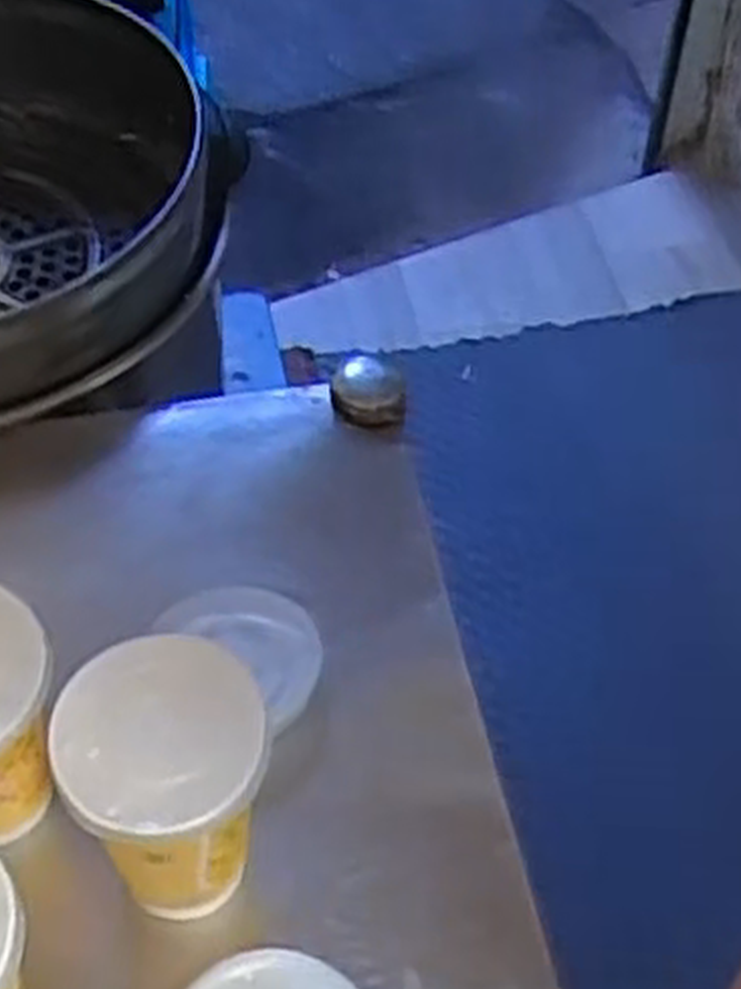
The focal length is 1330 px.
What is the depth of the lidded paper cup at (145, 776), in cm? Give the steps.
Opposite edges: (168, 633), (168, 920)
Real size ~ 11.1 cm
Size in the image = 920 - 633 = 287 px
Distance = focal length * real size / size in the image = 1330 * 11.1 / 287 = 51.4 cm
